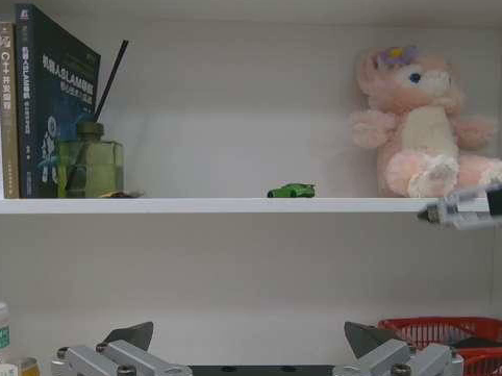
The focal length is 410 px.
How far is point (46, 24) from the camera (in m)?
0.568
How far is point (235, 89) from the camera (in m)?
0.753
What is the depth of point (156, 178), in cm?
75.6
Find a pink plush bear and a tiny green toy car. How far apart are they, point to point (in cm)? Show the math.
Pink plush bear: at (412, 125), depth ≈ 66.9 cm
Tiny green toy car: at (293, 189), depth ≈ 62.6 cm
Offset across the image ≈ 23.2 cm
Depth offset = 66.9 − 62.6 = 4.3 cm
Total distance = √(offset across the image² + depth offset²) = √(23.2² + 4.3²) = 23.6 cm
